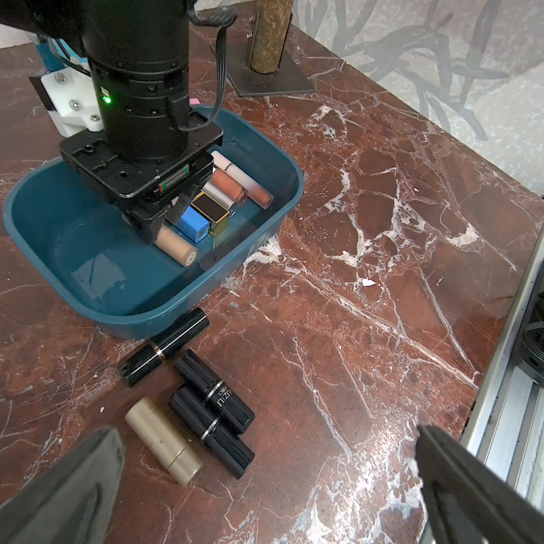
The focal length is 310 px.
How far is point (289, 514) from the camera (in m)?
0.229
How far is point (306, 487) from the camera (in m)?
0.239
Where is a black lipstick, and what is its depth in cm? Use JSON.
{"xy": [165, 347], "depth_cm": 25.4}
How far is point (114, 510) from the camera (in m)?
0.209
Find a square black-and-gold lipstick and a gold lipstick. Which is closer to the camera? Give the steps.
Square black-and-gold lipstick: pixel (213, 213), depth ~ 32.4 cm
Gold lipstick: pixel (162, 440), depth ~ 22.0 cm
Comparison: 22.0 < 32.4
Answer: gold lipstick
